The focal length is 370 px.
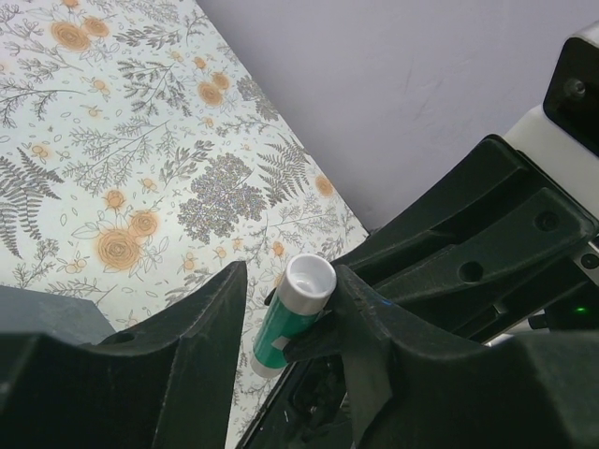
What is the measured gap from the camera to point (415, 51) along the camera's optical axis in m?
0.517

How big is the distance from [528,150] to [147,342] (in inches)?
6.76

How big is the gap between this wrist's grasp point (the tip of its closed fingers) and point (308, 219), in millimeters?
436

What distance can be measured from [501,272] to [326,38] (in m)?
0.528

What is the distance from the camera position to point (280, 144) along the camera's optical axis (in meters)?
0.605

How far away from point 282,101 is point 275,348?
57.3cm

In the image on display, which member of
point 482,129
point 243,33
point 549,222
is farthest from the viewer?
point 243,33

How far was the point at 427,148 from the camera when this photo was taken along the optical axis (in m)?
0.578

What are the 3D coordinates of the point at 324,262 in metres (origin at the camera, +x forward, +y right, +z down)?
(0.137, 0.012, 0.013)

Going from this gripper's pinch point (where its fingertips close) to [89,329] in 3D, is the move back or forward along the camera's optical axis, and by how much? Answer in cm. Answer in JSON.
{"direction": "forward", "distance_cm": 16.6}

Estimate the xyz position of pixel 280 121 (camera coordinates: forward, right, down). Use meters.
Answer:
(0.629, -0.020, -0.183)

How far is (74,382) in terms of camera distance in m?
0.038

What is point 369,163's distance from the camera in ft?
2.093

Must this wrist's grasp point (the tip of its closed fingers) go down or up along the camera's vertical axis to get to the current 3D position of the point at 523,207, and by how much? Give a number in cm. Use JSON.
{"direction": "up", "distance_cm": 2.6}

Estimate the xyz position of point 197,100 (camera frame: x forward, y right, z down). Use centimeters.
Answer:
(52.1, -13.4, -18.1)

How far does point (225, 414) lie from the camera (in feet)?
0.343

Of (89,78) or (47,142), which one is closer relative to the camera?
(47,142)

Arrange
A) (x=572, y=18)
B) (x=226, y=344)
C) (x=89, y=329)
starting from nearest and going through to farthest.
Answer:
(x=226, y=344)
(x=89, y=329)
(x=572, y=18)

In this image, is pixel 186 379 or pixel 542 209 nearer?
pixel 186 379

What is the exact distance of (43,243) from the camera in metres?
0.333

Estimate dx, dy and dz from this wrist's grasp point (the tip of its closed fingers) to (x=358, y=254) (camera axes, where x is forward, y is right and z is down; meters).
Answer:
(0.012, 0.031, -0.006)

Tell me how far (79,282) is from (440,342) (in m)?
0.355

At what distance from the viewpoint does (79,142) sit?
38.8 cm

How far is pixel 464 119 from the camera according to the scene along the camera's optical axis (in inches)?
20.94

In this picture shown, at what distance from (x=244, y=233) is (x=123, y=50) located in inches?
11.15

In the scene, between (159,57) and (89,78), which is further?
(159,57)

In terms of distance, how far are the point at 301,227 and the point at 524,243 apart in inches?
17.10
